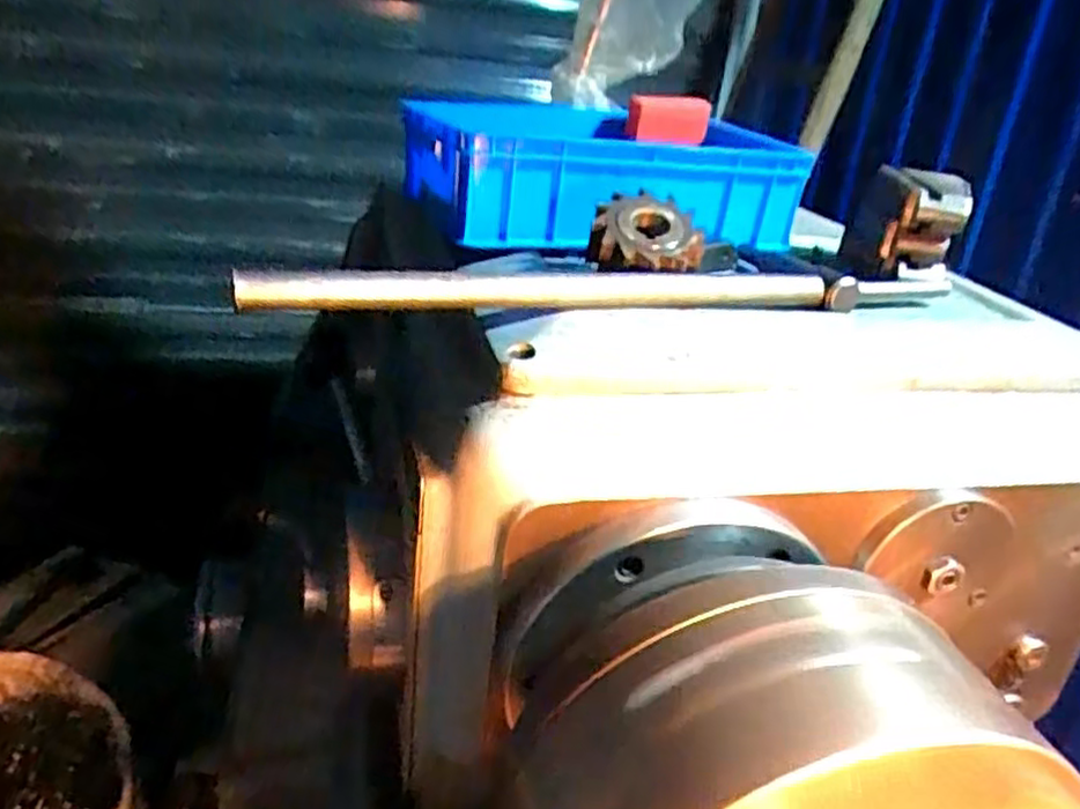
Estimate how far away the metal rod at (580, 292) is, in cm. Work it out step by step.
Opposite edges: (232, 288), (856, 288)
Actual size ≈ 36.5 cm
Apparent size = 856 − 232 = 624 px
Focal length ≈ 790 px
Depth = focal length × actual size ÷ apparent size = 790 × 36.5 ÷ 624 = 46.2 cm
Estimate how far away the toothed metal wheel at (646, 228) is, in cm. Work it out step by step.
Opposite edges: (590, 231), (703, 237)
Actual size ≈ 7.4 cm
Apparent size = √((703 − 590)² + (237 − 231)²) = 113 px
Depth = focal length × actual size ÷ apparent size = 790 × 7.4 ÷ 113 = 51.7 cm
